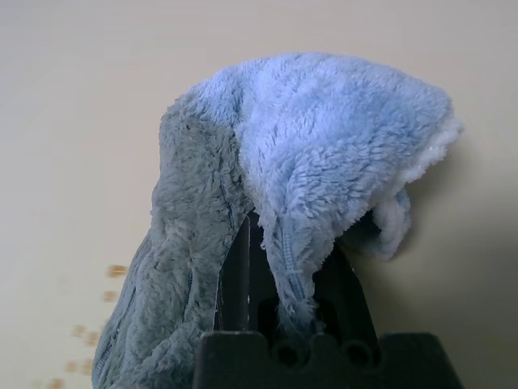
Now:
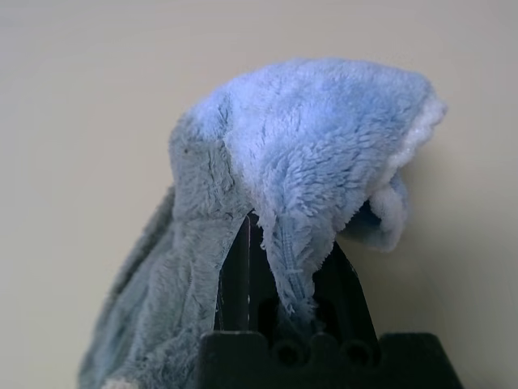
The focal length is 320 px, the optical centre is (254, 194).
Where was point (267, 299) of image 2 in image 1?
on the gripper
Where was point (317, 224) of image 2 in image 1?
moved
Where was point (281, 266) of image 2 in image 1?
moved
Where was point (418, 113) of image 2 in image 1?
moved
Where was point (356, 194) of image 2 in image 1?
moved
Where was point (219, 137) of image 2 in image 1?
moved
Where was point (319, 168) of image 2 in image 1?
moved
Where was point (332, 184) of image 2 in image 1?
moved
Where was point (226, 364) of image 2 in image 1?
on the gripper
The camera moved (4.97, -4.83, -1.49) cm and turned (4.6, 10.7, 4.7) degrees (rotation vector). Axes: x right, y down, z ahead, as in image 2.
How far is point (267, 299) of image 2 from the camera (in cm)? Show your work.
Match in image 1: it moves with the camera, so can't triangulate
Depth ≈ 8.1 cm
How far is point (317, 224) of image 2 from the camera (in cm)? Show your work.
Match in image 1: it moved, so can't triangulate
Depth ≈ 8.8 cm
